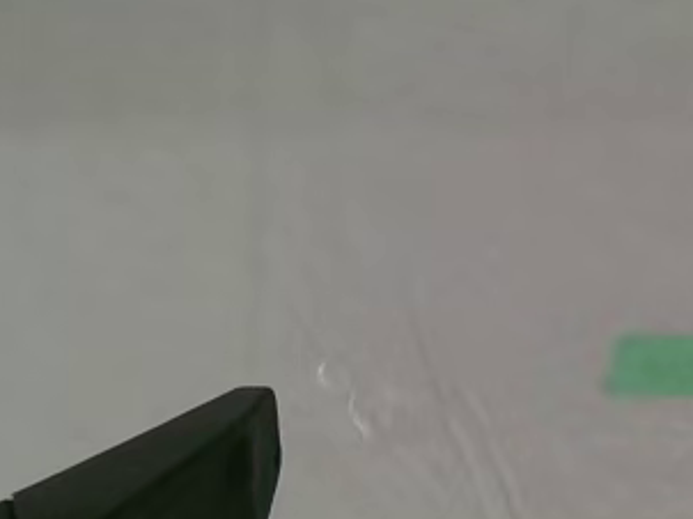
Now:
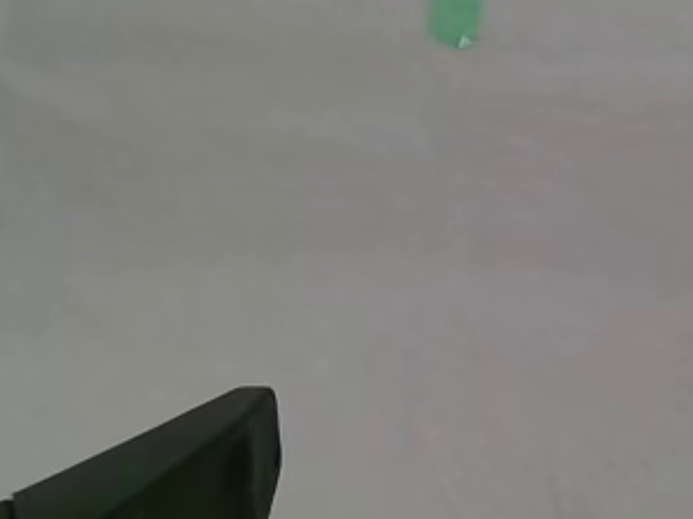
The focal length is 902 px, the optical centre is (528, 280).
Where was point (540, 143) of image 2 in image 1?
out of view
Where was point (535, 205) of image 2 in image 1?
[373, 15]
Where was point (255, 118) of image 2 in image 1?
out of view
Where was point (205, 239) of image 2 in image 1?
[28, 76]
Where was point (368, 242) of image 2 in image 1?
[200, 67]
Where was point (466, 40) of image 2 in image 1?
out of view
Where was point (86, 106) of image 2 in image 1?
out of view
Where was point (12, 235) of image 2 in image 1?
out of view
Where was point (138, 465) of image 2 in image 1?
on the gripper
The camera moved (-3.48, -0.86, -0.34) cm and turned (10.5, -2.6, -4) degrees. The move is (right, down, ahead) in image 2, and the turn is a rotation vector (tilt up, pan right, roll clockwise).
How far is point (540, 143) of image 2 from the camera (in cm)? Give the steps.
In image 1: out of view, so can't triangulate
Estimated depth ≈ 31.4 cm
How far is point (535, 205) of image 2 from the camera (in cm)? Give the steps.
In image 1: (373, 15)
Lens distortion: small
With the camera's turn undone = (373, 15) rotated by (-10.5, 2.6, 4) degrees = (432, 180)
Parallax in x = 432 - 535 = -103 px
Pixels from centre = 432 - 528 = -96 px
Depth = (focal length × move right - pixels from centre × move ahead) / parallax = (902 × (-3.48) - (-96) × (-0.34)) / (-103) = (-3138.96 - 32.64) / (-103) = -3171.6 / (-103) = 30.8 cm
